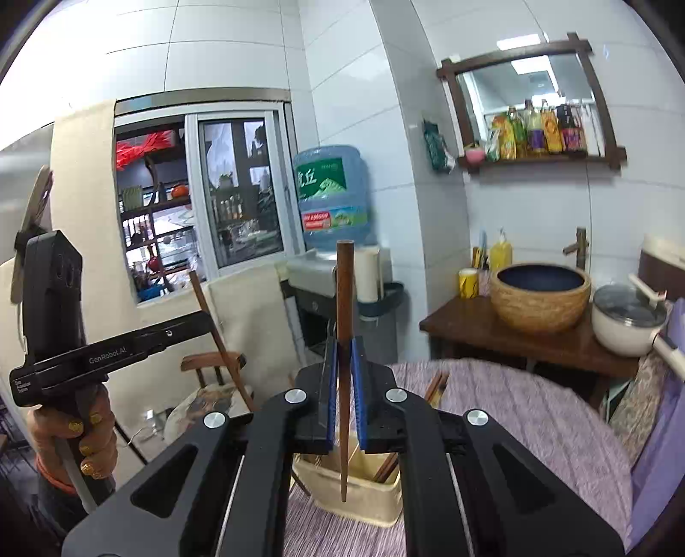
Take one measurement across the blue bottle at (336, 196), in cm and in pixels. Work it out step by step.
True span ≈ 25.7 cm
Opposite edges: (298, 201), (368, 193)
Apparent span = √((368 - 298)² + (201 - 193)²) = 70 px
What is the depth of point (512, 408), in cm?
40.9
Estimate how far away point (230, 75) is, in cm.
81.3
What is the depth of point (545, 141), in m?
0.651
